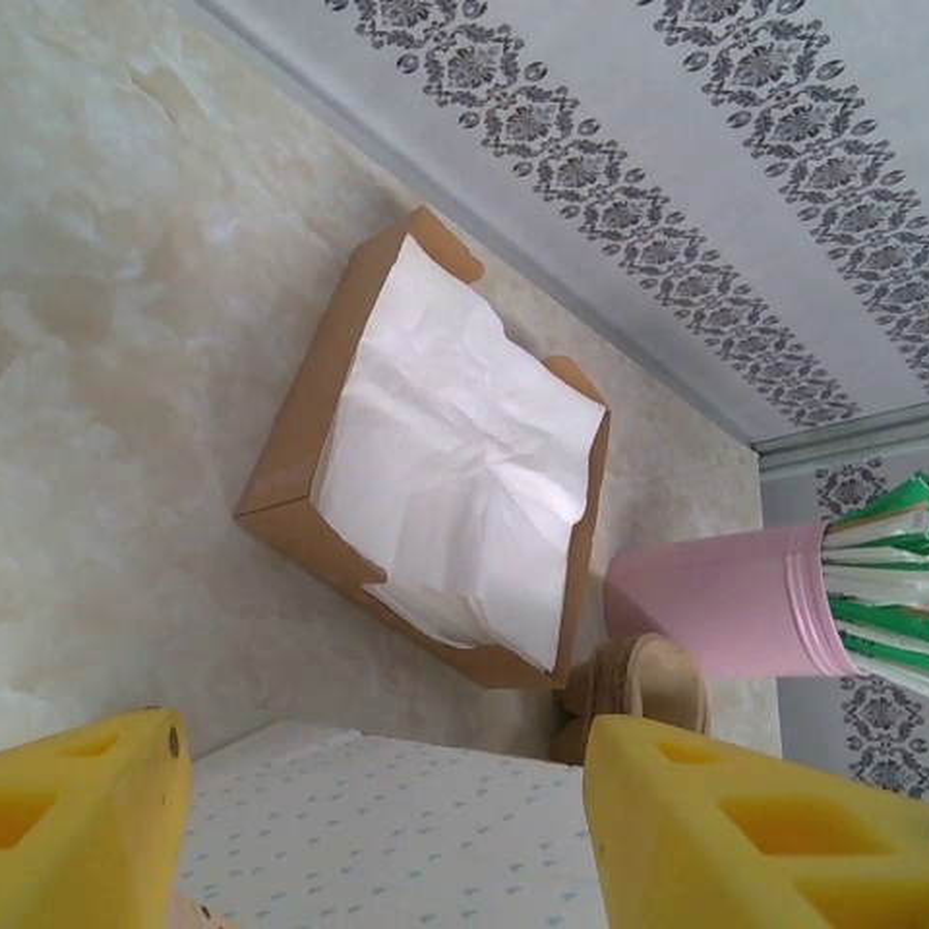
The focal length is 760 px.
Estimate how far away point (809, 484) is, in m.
0.882
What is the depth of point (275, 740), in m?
0.334
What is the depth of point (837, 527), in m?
0.489
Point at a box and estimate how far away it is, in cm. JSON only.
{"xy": [275, 511], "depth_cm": 35.2}
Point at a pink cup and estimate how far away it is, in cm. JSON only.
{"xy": [740, 599], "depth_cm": 51.2}
